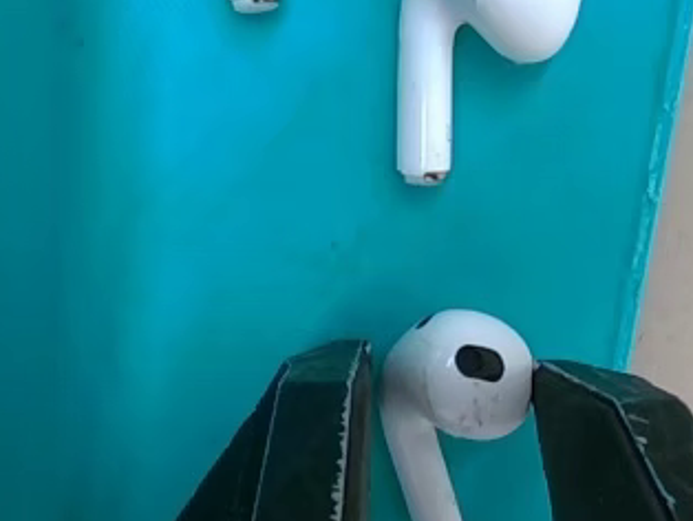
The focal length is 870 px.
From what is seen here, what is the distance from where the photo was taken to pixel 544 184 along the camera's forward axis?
10.8 cm

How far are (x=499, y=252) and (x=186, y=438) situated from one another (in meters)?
0.045

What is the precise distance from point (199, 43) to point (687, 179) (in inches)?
2.43

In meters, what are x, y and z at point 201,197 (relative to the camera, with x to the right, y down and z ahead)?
(-0.017, -0.007, 0.104)

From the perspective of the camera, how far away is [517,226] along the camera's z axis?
10.9cm

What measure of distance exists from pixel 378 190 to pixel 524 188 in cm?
1.8

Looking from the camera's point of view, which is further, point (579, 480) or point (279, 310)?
point (279, 310)

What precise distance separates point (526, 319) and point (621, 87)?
0.031m

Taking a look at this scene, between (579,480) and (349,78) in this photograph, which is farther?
(349,78)

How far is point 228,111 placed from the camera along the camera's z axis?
10.3 cm

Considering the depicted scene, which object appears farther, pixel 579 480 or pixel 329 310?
pixel 329 310

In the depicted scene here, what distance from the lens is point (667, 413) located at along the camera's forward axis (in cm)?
7.6

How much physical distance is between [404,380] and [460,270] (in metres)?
0.018

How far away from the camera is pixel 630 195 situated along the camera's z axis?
0.361 feet

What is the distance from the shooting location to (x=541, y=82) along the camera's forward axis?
105mm

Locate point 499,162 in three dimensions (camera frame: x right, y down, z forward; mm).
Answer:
(19, -12, 107)

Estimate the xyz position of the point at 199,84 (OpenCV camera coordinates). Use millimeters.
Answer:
(-17, -20, 103)

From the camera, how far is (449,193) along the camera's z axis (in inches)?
4.22

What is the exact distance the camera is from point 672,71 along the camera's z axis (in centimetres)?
10.6

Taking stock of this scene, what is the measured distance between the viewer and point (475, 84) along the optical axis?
0.104 m
